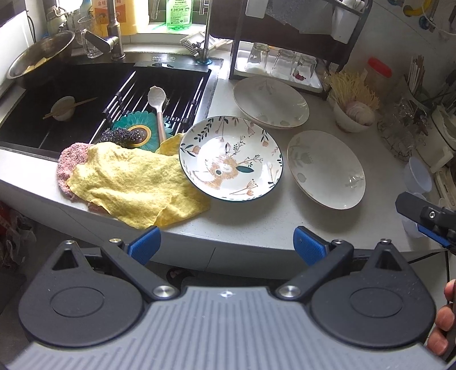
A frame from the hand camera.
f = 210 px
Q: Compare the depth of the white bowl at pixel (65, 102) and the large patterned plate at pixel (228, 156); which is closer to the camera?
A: the large patterned plate
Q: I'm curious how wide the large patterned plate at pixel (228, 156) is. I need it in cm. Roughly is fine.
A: 18 cm
